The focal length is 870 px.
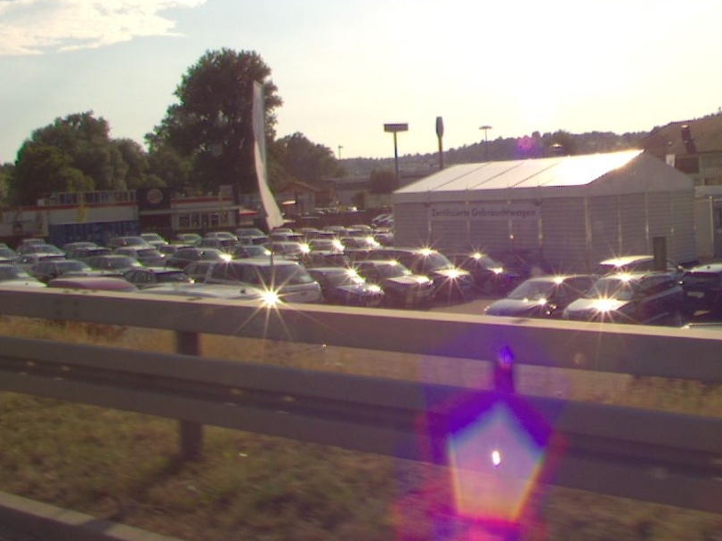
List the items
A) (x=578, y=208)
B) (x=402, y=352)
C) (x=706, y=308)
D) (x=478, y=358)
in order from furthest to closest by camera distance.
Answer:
(x=578, y=208) → (x=706, y=308) → (x=402, y=352) → (x=478, y=358)

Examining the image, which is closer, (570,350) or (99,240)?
(570,350)

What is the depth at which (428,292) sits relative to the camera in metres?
30.7

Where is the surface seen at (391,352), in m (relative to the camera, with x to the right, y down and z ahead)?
(0.85, 2.03, 22.89)

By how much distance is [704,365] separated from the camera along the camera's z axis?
13986 mm

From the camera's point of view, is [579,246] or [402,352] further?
[579,246]

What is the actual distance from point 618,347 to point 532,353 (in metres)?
2.22

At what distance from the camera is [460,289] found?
3241 cm

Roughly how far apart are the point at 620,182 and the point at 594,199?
7.83 feet

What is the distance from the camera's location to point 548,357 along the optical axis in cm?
2082

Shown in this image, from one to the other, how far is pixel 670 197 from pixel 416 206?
1258 cm

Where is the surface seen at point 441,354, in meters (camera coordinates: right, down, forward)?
(2.06, 2.04, 22.26)

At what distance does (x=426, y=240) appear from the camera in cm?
4311

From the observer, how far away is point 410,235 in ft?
144

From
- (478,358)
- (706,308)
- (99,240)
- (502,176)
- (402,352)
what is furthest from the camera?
(99,240)

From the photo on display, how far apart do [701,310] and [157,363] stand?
67.2 feet

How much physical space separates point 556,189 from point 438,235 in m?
7.23

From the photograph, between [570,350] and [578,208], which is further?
[578,208]

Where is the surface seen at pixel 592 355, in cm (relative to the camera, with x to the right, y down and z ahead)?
(560, 201, 2079)

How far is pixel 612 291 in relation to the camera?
2294 centimetres

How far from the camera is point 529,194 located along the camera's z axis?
1503 inches

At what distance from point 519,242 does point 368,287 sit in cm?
1117

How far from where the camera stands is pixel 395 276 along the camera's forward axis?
3254 centimetres
